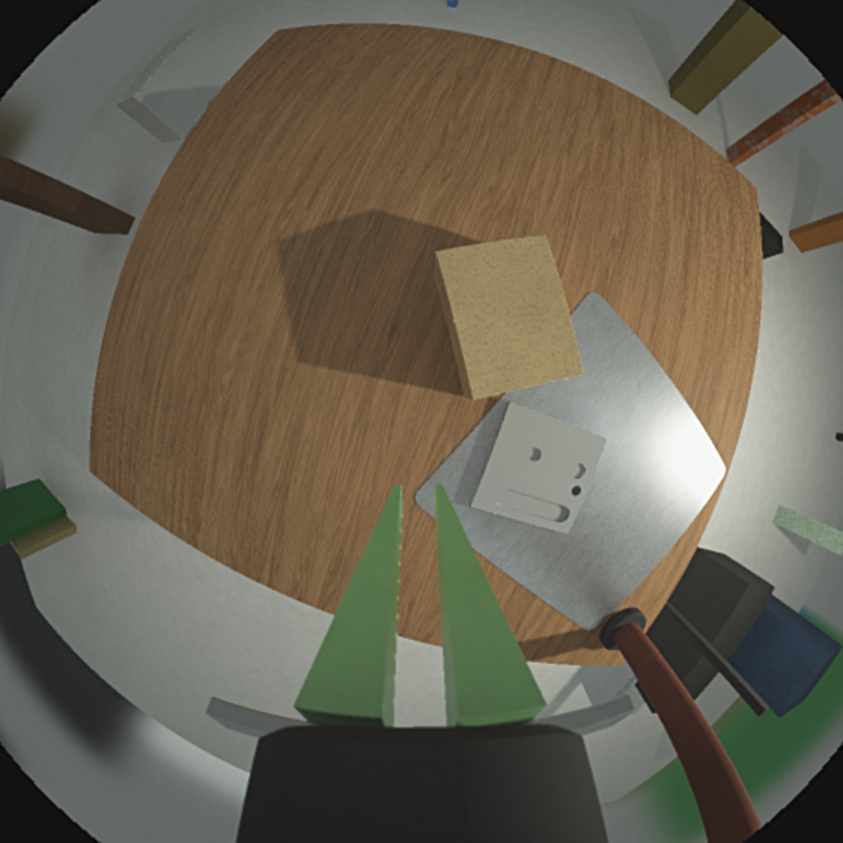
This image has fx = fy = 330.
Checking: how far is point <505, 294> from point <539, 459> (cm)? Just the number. 21
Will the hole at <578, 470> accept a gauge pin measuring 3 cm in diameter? No
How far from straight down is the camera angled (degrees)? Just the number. 7
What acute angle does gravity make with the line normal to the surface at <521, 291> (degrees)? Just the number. 0
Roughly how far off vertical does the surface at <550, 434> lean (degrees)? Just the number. 90
